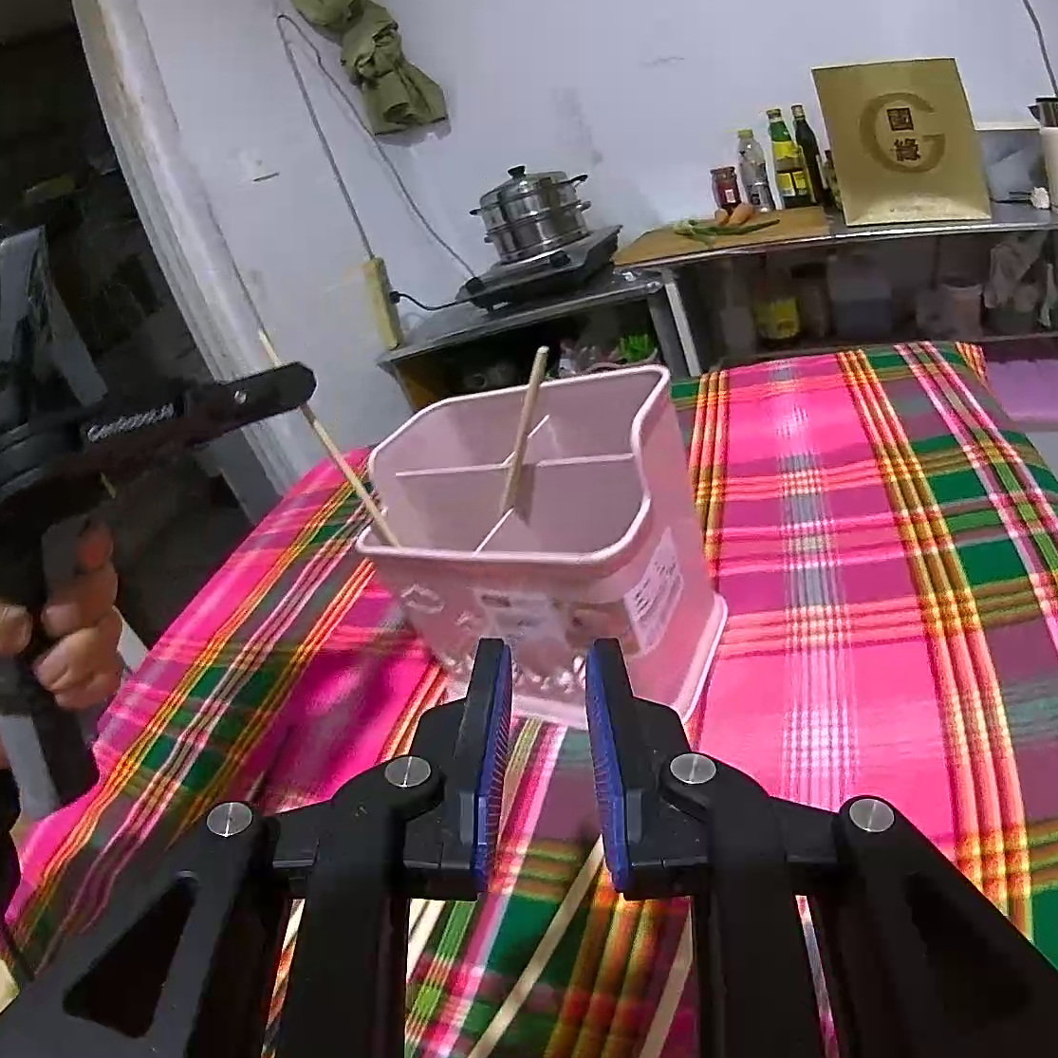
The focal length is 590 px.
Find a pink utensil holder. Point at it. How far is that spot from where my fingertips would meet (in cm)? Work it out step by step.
Where the fingertips would meet: pixel (548, 672), depth: about 12.9 cm
Pink utensil holder: pixel (571, 592), depth: about 21.9 cm
Forward = object depth - fingertip depth = 21.9 - 12.9 = 9.0 cm
Right of the fingertips: about 0.9 cm
Down from the fingertips: about -0.6 cm
Straight-line distance = sqrt(forward^2 + right^2 + down^2) = sqrt(9.0^2 + 0.9^2 + (-0.6)^2) = 9.1 cm
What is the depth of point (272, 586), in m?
0.524
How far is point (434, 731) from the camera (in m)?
0.092
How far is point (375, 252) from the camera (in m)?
1.373
